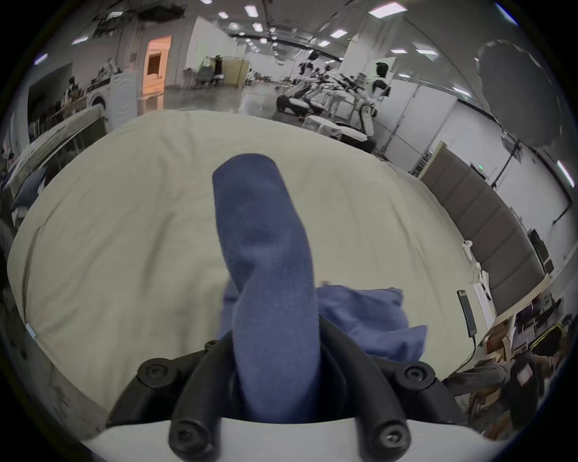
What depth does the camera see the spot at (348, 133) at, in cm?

It's 211.2 centimetres away.

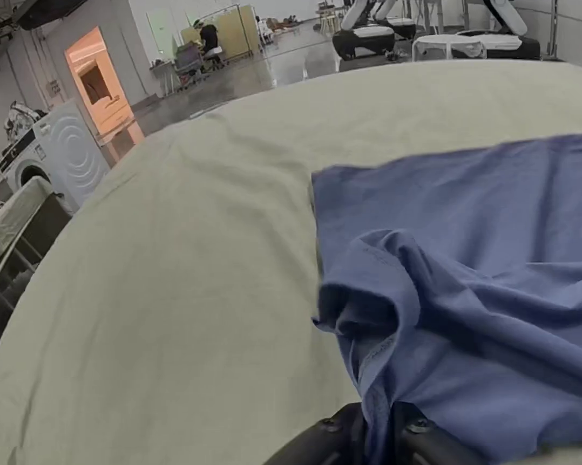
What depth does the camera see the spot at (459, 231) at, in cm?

It's 21.4 centimetres away.

